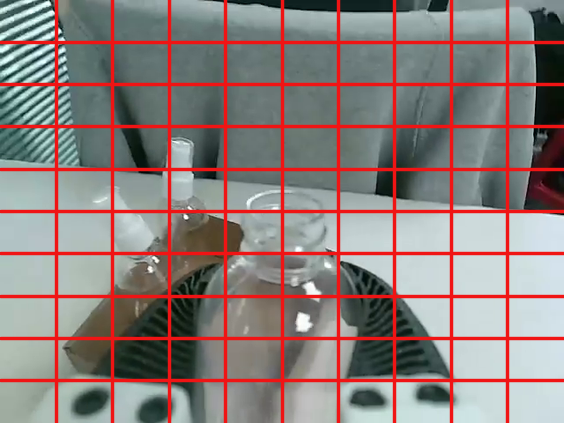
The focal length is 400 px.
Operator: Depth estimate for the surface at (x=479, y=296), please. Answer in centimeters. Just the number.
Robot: 38.0
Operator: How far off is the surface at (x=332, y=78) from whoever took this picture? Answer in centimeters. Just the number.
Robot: 40.7
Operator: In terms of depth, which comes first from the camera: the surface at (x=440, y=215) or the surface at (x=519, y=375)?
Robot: surface at (x=519, y=375)
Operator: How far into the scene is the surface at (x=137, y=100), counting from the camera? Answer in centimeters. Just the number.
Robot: 44.8
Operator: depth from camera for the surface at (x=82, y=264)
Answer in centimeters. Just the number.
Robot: 39.1
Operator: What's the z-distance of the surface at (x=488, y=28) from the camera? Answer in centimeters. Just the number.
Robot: 37.1
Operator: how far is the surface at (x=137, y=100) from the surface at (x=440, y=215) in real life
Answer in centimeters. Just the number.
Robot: 37.0
